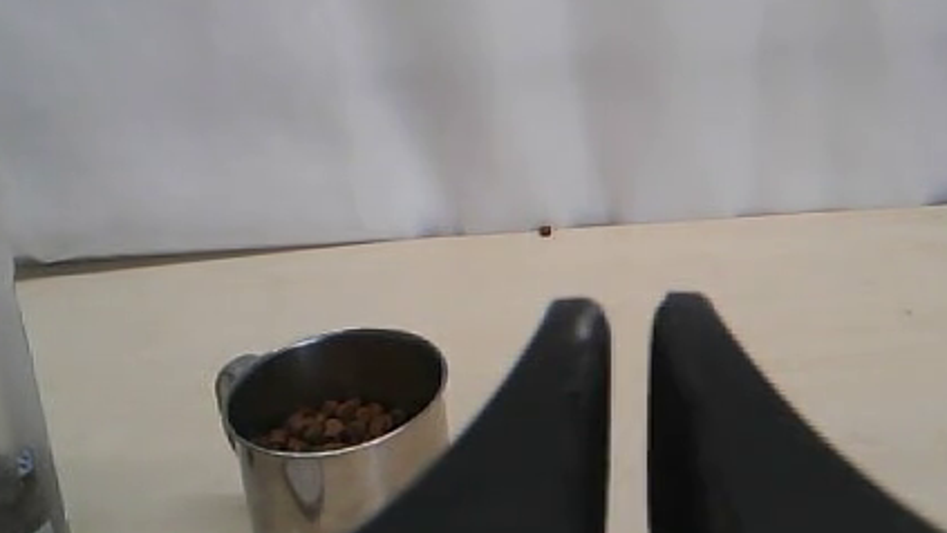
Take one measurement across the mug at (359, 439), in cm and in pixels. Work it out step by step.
True size ≈ 7.3 cm
Edge pixels: (242, 470), (443, 418)
Apparent size = √((443 - 242)² + (470 - 418)²) = 208 px
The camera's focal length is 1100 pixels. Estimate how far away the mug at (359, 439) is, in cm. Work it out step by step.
Distance from the camera = focal length × true size / apparent size = 1100 × 7.3 / 208 = 38.6 cm
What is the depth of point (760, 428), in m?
0.086
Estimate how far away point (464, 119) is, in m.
0.700
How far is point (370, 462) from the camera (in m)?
0.387
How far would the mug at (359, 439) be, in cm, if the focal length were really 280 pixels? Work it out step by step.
Distance from the camera = focal length × true size / apparent size = 280 × 7.3 / 208 = 9.8 cm
